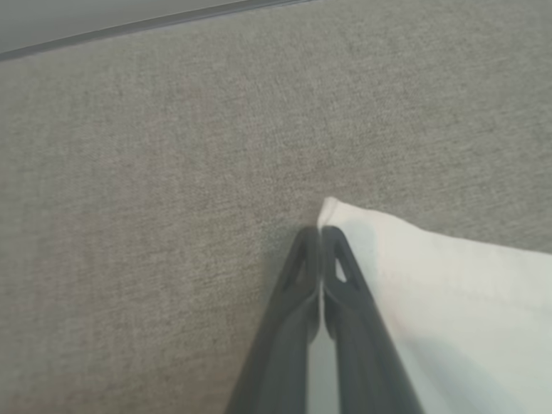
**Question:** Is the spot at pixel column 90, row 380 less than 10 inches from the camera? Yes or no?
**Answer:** yes

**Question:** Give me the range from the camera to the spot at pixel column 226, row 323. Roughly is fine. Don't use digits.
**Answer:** four inches

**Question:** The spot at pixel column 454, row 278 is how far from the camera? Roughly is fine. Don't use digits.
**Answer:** four inches

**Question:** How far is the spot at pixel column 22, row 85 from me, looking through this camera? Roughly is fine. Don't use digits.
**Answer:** six inches

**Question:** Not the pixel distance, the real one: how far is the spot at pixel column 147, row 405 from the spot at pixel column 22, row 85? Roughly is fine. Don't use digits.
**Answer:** five inches

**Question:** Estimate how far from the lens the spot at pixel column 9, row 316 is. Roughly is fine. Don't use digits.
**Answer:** four inches

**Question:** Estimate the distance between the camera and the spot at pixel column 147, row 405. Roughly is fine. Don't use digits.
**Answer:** four inches

